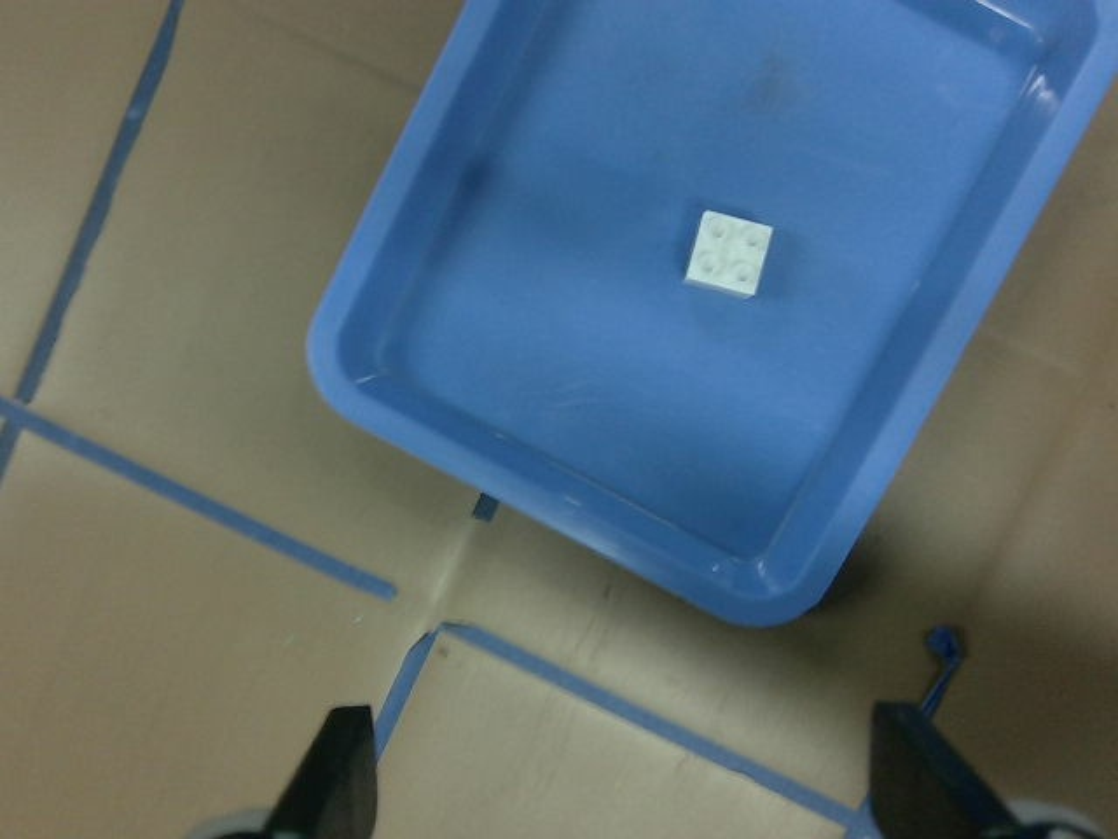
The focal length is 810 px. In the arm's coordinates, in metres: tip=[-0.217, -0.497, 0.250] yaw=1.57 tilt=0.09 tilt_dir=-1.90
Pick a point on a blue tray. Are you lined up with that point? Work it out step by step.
Blue tray: at (510, 331)
Spot straight below the gripper: (631, 496)
Gap right in the image ≈ -0.061 m
Gap up in the image ≈ 0.085 m
Image right, in the arm's axes = (cos(yaw), sin(yaw)) = (cos(1.57), sin(1.57)) = (0.001, 1.000)
Image up, in the arm's axes = (-sin(yaw), cos(yaw)) = (-1.000, 0.001)
Move = gap right · image right + gap up · image up = -0.061 · (0.001, 1.000) + 0.085 · (-1.000, 0.001) = (-0.085, -0.061) m
Goal = tip + move = (-0.217, -0.497) + (-0.085, -0.061) = (-0.302, -0.558) m
Distance to move = √((-0.085)² + (-0.061)²) = 0.105 m
Lined up (within 0.02 m)? 0.105 ≥ 0.02, so no
